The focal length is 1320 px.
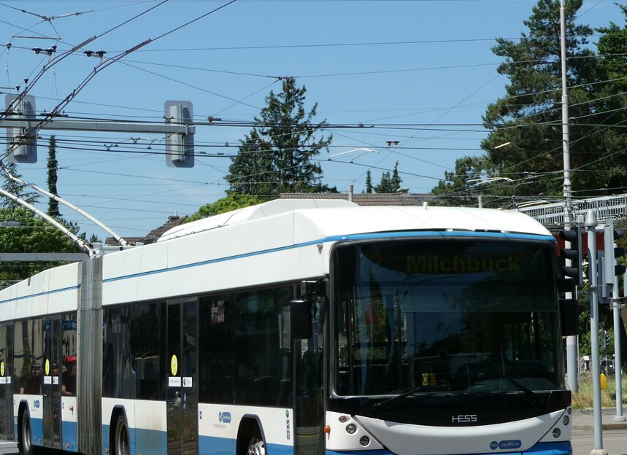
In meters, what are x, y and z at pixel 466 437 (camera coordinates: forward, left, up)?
(11.90, -1.38, -1.89)

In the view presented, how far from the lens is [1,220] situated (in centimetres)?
7904

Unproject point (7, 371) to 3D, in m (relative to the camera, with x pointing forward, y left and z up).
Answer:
(24.38, 5.68, -2.68)

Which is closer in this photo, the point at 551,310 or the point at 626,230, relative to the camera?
the point at 551,310

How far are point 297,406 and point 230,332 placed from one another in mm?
2076

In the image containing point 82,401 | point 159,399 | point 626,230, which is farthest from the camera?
point 626,230

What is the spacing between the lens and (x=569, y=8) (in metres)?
69.7

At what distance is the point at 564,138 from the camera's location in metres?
45.2

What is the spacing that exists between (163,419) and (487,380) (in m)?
5.38

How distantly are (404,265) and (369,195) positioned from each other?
183ft

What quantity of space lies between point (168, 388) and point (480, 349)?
206 inches

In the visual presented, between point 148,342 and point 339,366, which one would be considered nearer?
point 339,366

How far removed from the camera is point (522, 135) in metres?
68.0

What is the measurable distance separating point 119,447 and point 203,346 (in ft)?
12.3

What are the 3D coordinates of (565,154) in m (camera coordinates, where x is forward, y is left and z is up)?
(45.50, -8.62, 2.51)

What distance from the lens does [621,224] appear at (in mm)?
43946

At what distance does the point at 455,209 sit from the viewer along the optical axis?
1288 centimetres

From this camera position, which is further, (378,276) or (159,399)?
(159,399)

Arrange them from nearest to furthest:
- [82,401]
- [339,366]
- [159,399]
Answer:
1. [339,366]
2. [159,399]
3. [82,401]

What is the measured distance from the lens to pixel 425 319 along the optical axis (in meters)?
11.8

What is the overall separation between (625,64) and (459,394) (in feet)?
200

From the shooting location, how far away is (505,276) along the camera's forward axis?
12.4 metres

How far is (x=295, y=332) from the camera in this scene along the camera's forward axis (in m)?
11.8
